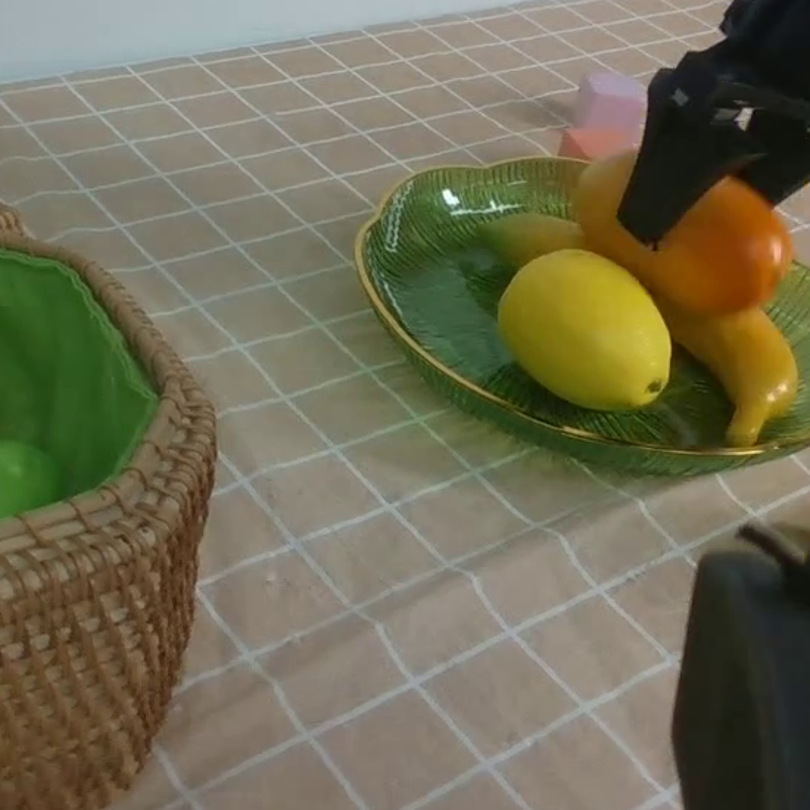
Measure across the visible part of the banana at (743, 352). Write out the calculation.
Actual size: about 3.7 cm
Endpoints: (709, 370), (781, 333)
Apparent size = sqrt((781 - 709)^2 + (370 - 333)^2) = 81 px
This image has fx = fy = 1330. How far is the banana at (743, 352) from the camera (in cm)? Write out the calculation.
Depth = focal length * actual size / apparent size = 1330 * 3.7 / 81 = 60.8 cm
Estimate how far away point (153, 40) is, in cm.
92.1
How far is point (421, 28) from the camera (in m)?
1.064
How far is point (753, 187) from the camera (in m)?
0.619
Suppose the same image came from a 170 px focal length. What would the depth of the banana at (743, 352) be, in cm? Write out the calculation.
Depth = focal length * actual size / apparent size = 170 * 3.7 / 81 = 7.8 cm
